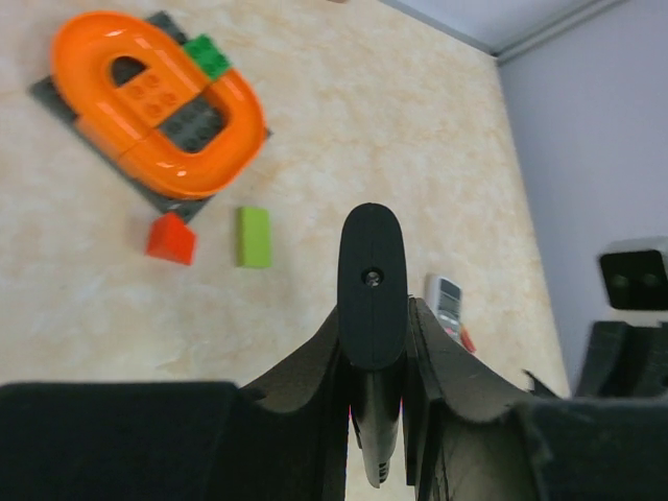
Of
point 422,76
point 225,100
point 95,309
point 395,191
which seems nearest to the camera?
point 95,309

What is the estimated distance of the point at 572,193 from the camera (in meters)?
0.77

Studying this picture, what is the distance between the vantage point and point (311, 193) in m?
0.45

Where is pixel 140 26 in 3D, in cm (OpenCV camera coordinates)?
(-13.8, -16.0, 33.7)

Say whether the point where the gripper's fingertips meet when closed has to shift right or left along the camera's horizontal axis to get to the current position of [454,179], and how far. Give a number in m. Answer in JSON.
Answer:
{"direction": "right", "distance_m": 0.156}

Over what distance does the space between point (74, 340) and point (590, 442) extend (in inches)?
12.90

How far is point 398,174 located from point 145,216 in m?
0.30

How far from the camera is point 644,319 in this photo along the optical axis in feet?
0.85

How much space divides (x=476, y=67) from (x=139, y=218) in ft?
2.05

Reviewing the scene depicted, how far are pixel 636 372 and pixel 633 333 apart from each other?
2.6 centimetres

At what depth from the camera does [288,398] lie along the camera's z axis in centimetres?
7.6

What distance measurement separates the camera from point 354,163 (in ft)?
1.65

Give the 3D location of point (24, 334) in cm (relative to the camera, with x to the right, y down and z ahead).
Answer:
(-18.3, 5.0, 28.7)

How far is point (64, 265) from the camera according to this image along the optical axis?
0.31m

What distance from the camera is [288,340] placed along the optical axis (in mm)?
402

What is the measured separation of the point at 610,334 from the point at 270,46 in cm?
39.7

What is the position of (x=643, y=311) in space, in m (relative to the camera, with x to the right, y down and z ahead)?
(0.193, 0.038, 0.261)

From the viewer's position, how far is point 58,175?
1.036 ft

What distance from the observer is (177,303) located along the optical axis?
348mm

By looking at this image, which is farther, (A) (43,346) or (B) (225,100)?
(B) (225,100)

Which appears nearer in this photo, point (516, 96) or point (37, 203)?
point (37, 203)

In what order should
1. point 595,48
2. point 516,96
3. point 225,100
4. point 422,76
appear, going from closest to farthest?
point 225,100
point 422,76
point 595,48
point 516,96

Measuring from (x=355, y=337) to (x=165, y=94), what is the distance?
0.30m

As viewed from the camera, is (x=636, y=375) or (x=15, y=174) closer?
(x=636, y=375)

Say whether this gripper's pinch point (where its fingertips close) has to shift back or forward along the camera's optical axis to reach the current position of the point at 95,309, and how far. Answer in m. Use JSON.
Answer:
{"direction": "forward", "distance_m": 0.165}

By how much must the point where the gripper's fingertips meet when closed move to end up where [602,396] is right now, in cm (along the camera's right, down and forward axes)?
(12.4, 5.7, 7.3)

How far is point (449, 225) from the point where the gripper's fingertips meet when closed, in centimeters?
47.3
